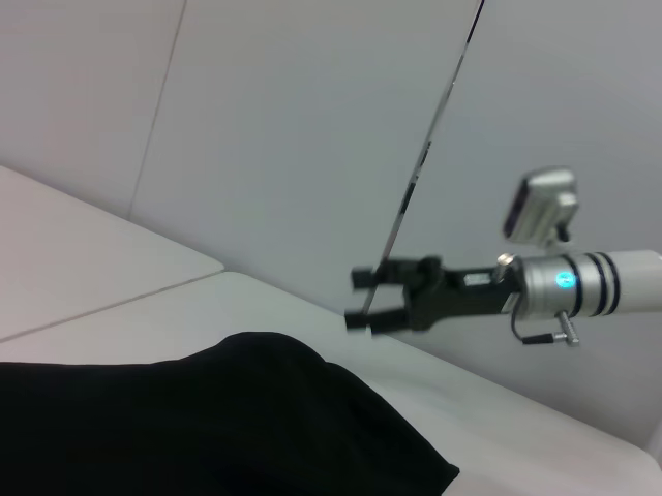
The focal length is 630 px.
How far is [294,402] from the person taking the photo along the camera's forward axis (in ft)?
1.546

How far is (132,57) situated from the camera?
3.011 feet

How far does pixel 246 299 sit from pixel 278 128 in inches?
9.55

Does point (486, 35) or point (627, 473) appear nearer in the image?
point (627, 473)

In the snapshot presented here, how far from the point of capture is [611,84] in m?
0.737

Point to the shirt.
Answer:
(207, 424)

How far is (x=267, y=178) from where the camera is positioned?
882 mm

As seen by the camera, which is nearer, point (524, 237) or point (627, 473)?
point (524, 237)

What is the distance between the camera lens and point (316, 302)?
2.879 ft

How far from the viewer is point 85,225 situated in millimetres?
860

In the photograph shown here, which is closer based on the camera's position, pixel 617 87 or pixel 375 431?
pixel 375 431

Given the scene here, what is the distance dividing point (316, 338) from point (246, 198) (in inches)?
9.95

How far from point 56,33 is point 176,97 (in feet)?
0.717

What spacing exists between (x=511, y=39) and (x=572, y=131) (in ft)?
0.435

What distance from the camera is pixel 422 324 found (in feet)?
1.867

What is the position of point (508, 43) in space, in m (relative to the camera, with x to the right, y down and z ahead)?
(0.222, -0.251, 0.764)

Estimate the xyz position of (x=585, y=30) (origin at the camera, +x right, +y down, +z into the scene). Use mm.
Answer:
(304, -258, 737)

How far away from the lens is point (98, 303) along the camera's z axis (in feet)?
2.093
